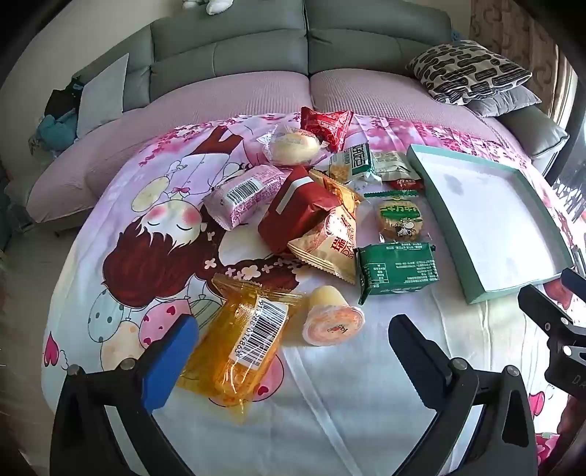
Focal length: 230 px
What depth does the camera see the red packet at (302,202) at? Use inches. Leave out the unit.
7.3
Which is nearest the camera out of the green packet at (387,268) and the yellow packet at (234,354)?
yellow packet
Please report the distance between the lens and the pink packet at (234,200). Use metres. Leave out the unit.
0.214
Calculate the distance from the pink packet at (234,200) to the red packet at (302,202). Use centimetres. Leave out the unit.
7.2
